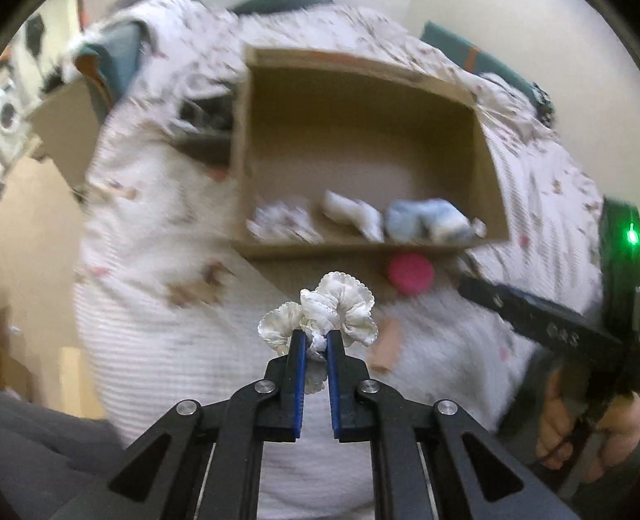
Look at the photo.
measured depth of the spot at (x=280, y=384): 0.08 metres.
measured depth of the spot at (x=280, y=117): 0.28 metres.
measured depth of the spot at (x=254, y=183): 0.27 metres.
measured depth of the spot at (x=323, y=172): 0.29 metres.
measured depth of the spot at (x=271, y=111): 0.26 metres.
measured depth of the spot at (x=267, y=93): 0.23 metres.
